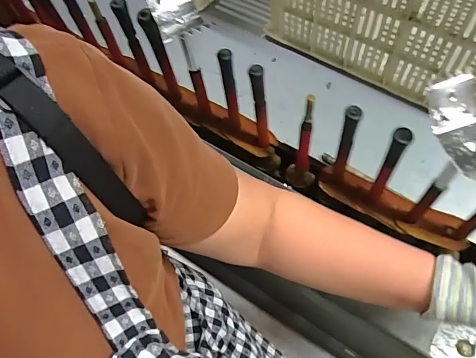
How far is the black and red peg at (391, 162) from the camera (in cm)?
43.4
